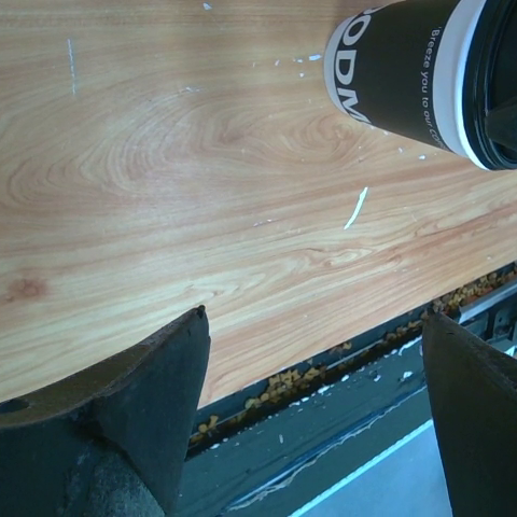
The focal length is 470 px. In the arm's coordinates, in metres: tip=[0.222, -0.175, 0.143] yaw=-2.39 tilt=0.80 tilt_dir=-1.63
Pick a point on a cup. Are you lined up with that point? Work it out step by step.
Cup: pixel (404, 69)
Spot straight below the gripper: (164, 219)
Offset right in the image ≈ 0.098 m
Offset up in the image ≈ 0.077 m
Image right, in the arm's axes = (cos(yaw), sin(yaw)) = (cos(-2.39), sin(-2.39)) = (-0.731, -0.683)
Image up, in the arm's axes = (-sin(yaw), cos(yaw)) = (0.683, -0.731)
Move = offset right × image right + offset up × image up = 0.098 × (-0.731, -0.683) + 0.077 × (0.683, -0.731) = (-0.019, -0.123) m
New position = tip + move = (0.222, -0.175) + (-0.019, -0.123) = (0.203, -0.298) m
Length of the move = √((-0.019)² + (-0.123)²) = 0.124 m
Lined up (within 0.02 m)? 0.124 ≥ 0.02, so no
